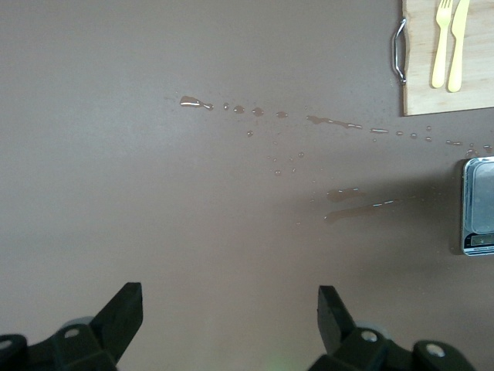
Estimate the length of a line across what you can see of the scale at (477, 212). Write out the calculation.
True size: about 20.1 cm
Edges: (477, 158), (477, 254)
Size in the image = 254 - 158 = 96 px
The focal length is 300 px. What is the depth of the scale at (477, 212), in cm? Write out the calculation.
Distance from the camera = focal length * true size / size in the image = 300 * 20.1 / 96 = 62.8 cm
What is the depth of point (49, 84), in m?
0.566
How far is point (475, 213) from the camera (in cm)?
58.1
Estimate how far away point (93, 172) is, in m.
0.598
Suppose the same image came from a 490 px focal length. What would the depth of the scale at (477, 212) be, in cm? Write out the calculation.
Distance from the camera = focal length * true size / size in the image = 490 * 20.1 / 96 = 102.6 cm
